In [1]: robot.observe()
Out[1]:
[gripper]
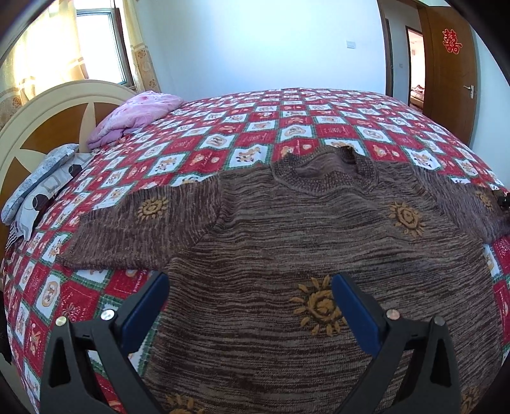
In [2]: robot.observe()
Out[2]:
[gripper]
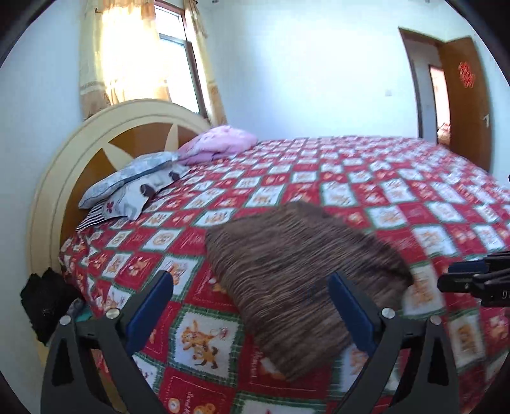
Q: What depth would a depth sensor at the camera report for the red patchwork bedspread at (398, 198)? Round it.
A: 36 centimetres
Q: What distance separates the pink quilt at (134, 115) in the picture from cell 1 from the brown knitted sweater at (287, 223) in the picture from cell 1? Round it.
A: 105 centimetres
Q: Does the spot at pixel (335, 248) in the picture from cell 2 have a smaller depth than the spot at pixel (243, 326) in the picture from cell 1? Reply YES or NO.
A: NO
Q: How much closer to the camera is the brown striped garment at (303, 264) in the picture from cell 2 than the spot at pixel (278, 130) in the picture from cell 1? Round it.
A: 22 centimetres
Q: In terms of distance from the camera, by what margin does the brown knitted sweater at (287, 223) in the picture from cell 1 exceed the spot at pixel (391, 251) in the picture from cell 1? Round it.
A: 6 centimetres
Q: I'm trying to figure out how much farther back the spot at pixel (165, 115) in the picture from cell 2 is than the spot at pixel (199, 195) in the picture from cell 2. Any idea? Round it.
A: 54 centimetres
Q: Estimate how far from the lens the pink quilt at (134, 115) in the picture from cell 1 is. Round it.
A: 81 centimetres
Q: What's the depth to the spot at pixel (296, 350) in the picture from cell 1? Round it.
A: 11 centimetres
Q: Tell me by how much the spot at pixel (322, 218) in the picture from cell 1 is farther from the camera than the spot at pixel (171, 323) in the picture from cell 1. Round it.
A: 5 centimetres
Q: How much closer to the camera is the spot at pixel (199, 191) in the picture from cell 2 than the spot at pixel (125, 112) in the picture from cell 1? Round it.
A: 15 centimetres
